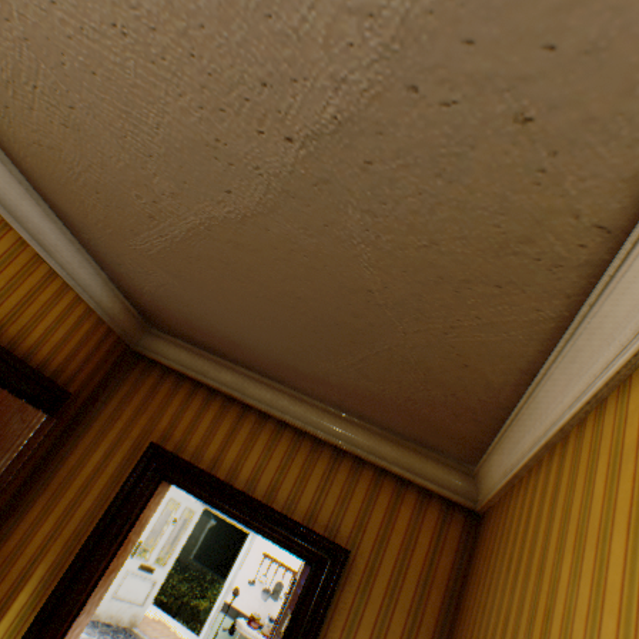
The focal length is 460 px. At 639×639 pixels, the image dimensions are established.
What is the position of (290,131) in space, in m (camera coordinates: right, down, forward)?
(-0.09, -0.56, 1.30)

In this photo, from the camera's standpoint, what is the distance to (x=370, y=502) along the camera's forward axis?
3.29m

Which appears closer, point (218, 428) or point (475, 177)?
point (475, 177)

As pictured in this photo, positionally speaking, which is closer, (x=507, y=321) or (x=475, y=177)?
(x=475, y=177)

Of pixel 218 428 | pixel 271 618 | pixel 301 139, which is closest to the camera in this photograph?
pixel 301 139

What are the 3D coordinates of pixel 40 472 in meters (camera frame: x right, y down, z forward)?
(-2.13, 1.15, 3.62)

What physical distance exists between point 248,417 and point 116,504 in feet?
3.56

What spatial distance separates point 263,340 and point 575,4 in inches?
95.9

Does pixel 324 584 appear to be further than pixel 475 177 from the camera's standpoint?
Yes

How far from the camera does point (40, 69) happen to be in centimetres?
159

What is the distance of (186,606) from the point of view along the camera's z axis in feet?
44.9

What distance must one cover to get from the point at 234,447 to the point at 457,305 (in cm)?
245

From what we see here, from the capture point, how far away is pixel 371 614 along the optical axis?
299cm

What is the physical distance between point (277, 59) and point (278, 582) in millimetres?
9061

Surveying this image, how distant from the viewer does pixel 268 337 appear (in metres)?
2.85

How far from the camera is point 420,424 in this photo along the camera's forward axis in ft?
9.51

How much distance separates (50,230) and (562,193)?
290 centimetres

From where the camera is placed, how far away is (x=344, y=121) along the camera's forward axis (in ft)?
3.88

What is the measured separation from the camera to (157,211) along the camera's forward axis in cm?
212

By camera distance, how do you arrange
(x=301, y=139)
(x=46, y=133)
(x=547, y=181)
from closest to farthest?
(x=547, y=181) → (x=301, y=139) → (x=46, y=133)

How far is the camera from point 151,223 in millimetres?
2254

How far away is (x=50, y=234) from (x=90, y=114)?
144 centimetres

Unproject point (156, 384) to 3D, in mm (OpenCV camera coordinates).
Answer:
(-1378, 525, 3918)
